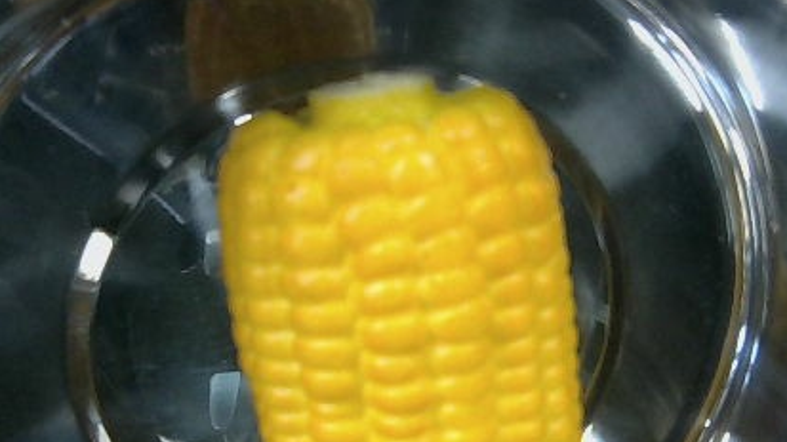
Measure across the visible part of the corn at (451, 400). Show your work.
Physical span ≈ 4.3 cm
Edge pixels: (260, 423), (578, 385)
Span in the image = √((578 − 260)² + (423 − 385)²) = 320 px
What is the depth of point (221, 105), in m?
0.16
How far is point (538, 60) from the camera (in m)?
0.17
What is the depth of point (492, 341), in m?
0.11
